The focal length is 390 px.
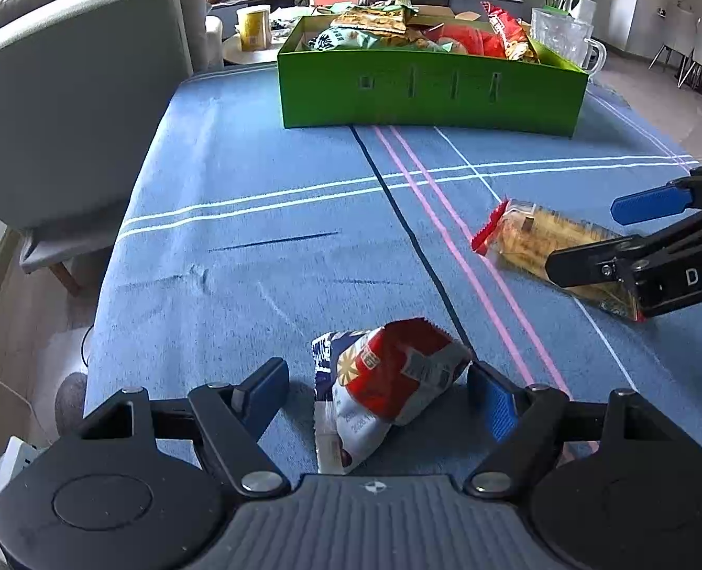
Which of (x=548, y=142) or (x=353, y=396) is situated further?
(x=548, y=142)

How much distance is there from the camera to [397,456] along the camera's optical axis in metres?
0.139

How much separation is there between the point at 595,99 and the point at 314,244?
1.499 feet

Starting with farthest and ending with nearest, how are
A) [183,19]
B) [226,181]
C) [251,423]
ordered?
1. [183,19]
2. [226,181]
3. [251,423]

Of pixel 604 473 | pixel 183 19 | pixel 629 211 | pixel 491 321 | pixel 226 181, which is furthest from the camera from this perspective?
pixel 183 19

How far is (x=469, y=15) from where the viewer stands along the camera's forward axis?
2041 mm

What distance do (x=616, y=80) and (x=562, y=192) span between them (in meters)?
3.098

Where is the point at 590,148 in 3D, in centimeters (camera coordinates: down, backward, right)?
(-13.0, -30.8, 22.7)

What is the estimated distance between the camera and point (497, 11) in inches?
12.19

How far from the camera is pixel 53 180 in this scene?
58.6 centimetres

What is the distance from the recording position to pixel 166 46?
1.450 feet

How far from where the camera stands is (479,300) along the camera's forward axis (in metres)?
0.189

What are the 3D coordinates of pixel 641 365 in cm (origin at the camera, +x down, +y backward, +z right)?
(4.2, -15.7, 14.7)

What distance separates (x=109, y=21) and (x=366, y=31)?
1.178 feet

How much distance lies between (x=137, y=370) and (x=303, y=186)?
15.8 cm

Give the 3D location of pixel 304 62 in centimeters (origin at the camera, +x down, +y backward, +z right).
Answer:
(-17.7, -27.6, -3.9)

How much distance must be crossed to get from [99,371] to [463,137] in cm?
31.2

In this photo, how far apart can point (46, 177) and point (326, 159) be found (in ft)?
2.136

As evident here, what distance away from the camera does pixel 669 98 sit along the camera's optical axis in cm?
219.8

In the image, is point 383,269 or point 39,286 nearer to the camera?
point 383,269

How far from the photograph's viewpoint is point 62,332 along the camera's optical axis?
78.4cm

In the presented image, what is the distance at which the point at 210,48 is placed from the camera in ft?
2.341

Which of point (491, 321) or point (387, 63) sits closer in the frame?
point (491, 321)
